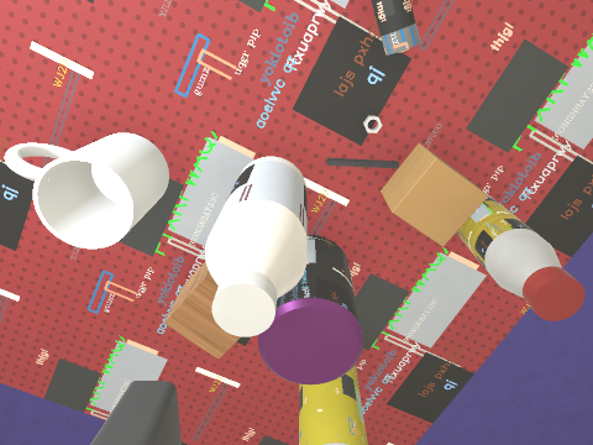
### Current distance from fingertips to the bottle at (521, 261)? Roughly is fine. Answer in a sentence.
The straight-line distance between the gripper tips and the bottle at (521, 261) is 21 centimetres.

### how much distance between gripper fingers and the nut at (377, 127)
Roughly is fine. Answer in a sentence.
Distance from the claw tips to the nut at (377, 127) is estimated at 28 centimetres.

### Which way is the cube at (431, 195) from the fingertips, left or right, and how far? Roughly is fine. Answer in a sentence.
With respect to the gripper tips, the lateral displacement of the cube at (431, 195) is 7 centimetres to the right.

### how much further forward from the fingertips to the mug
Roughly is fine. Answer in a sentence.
Counting only the direction the gripper points, the mug is ahead of the jaw tips by 27 centimetres.

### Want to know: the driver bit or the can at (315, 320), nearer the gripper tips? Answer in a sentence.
Between the can at (315, 320) and the driver bit, the end-of-arm tool is nearest to the can.

